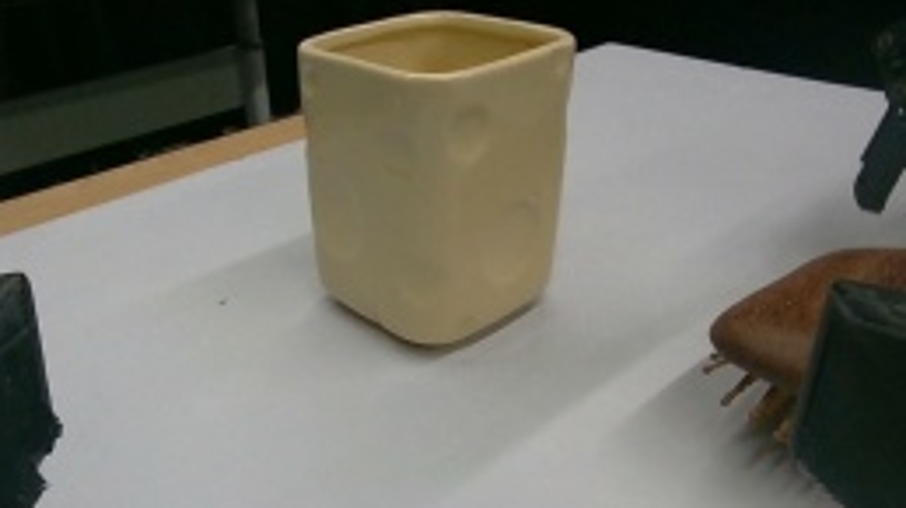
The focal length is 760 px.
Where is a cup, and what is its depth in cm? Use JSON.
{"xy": [432, 85], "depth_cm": 23.9}
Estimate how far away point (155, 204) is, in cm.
43.8
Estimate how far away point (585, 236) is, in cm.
38.2
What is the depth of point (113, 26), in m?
1.88
